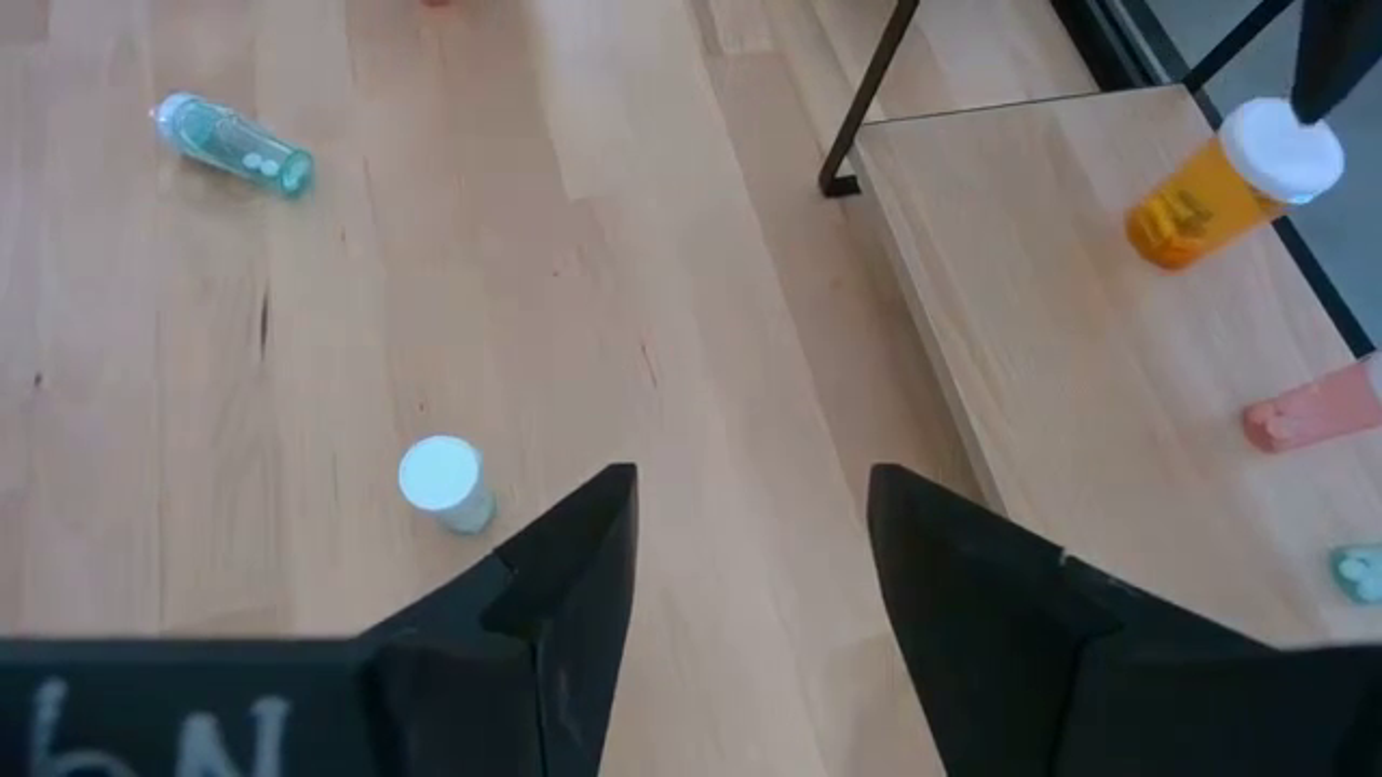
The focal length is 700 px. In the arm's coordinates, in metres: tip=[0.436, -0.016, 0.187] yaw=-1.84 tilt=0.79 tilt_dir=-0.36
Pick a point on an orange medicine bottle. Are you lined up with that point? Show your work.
Orange medicine bottle: pixel (1268, 162)
Where the gripper would land if lowered straight down: (674, 625)
Offset right in the picture: about 0.219 m
Offset up in the picture: about 0.160 m
Picture right, in the arm's axes = (cos(yaw), sin(yaw)) = (cos(-1.84), sin(-1.84)) = (-0.266, -0.964)
Picture up, in the arm's axes = (-sin(yaw), cos(yaw)) = (0.964, -0.266)
Move = offset right * picture right + offset up * picture up = 0.219 * (-0.266, -0.964) + 0.160 * (0.964, -0.266) = (0.096, -0.254) m
Target = tip + move = (0.436, -0.016) + (0.096, -0.254) = (0.532, -0.270) m
Distance to move = sqrt(0.096^2 + (-0.254)^2) = 0.272 m
Lined up (within 0.02 m)? 0.272 >= 0.02, so no
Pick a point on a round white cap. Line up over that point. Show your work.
Round white cap: pixel (439, 467)
Where the gripper would land if lowered straight down: (674, 625)
Offset right in the picture: about -0.086 m
Offset up in the picture: about 0.044 m
Picture right, in the arm's axes = (cos(yaw), sin(yaw)) = (cos(-1.84), sin(-1.84)) = (-0.266, -0.964)
Picture up, in the arm's axes = (-sin(yaw), cos(yaw)) = (0.964, -0.266)
Move = offset right * picture right + offset up * picture up = -0.086 * (-0.266, -0.964) + 0.044 * (0.964, -0.266) = (0.065, 0.071) m
Target = tip + move = (0.436, -0.016) + (0.065, 0.071) = (0.501, 0.055) m
Distance to move = sqrt(0.065^2 + 0.071^2) = 0.096 m
Lined up to begin with (within 0.02 m)? 0.096 >= 0.02, so no
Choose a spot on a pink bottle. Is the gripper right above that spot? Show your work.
Pink bottle: pixel (1331, 409)
Where the gripper would land if lowered straight down: (674, 625)
Offset right in the picture: about 0.247 m
Offset up in the picture: about 0.074 m
Picture right, in the arm's axes = (cos(yaw), sin(yaw)) = (cos(-1.84), sin(-1.84)) = (-0.266, -0.964)
Picture up, in the arm's axes = (-sin(yaw), cos(yaw)) = (0.964, -0.266)
Move = offset right * picture right + offset up * picture up = 0.247 * (-0.266, -0.964) + 0.074 * (0.964, -0.266) = (0.006, -0.258) m
Target = tip + move = (0.436, -0.016) + (0.006, -0.258) = (0.442, -0.274) m
Distance to move = sqrt(0.006^2 + (-0.258)^2) = 0.258 m
Lined up (within 0.02 m)? 0.258 >= 0.02, so no
